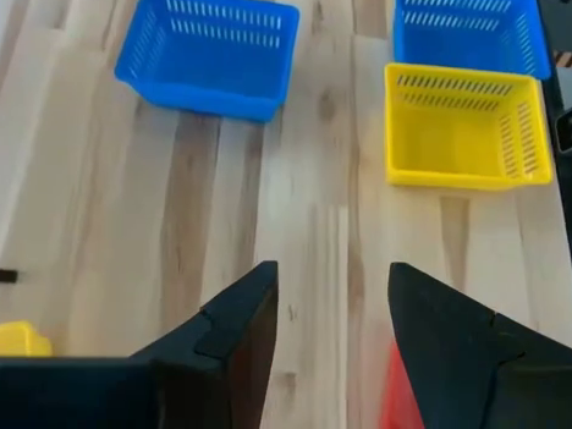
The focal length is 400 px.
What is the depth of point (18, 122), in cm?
38.9
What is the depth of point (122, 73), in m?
0.356
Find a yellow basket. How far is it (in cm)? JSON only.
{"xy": [466, 125], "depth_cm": 43.9}
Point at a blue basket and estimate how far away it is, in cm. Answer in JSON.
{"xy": [463, 27], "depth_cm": 47.8}
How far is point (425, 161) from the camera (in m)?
0.421
